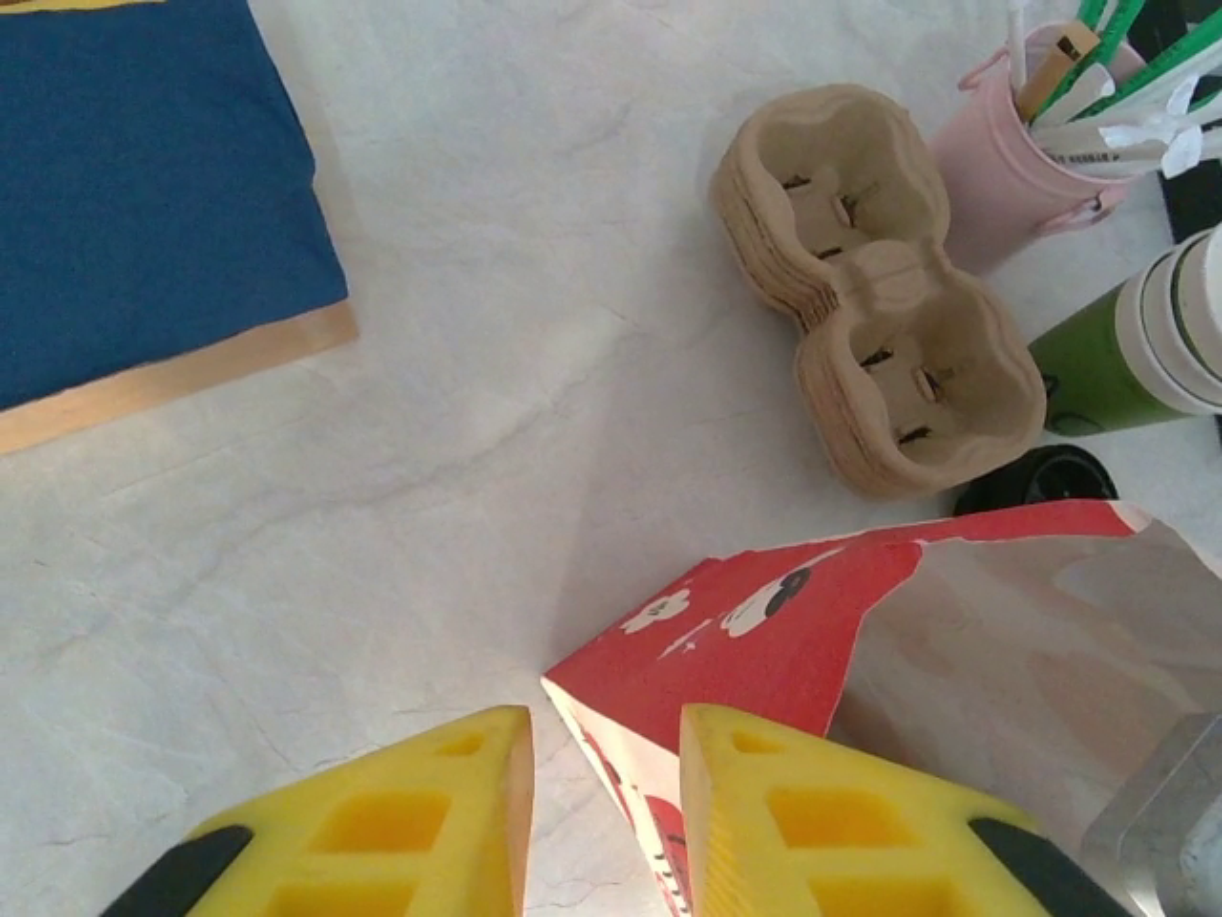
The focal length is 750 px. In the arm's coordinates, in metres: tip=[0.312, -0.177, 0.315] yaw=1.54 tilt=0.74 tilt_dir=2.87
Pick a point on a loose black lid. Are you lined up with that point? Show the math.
Loose black lid: at (1041, 480)
Going straight down, the gripper lands at: (475, 685)
Gap right in the image ≈ 0.302 m
Gap up in the image ≈ 0.105 m
Image right, in the arm's axes = (cos(yaw), sin(yaw)) = (cos(1.54), sin(1.54)) = (0.031, 1.000)
Image up, in the arm's axes = (-sin(yaw), cos(yaw)) = (-1.000, 0.031)
Move = gap right * image right + gap up * image up = 0.302 * (0.031, 1.000) + 0.105 * (-1.000, 0.031) = (-0.096, 0.305) m
New position = tip + move = (0.312, -0.177) + (-0.096, 0.305) = (0.216, 0.128) m
Distance to move = sqrt((-0.096)^2 + 0.305^2) = 0.320 m
Lined up (within 0.02 m)? 0.320 >= 0.02, so no
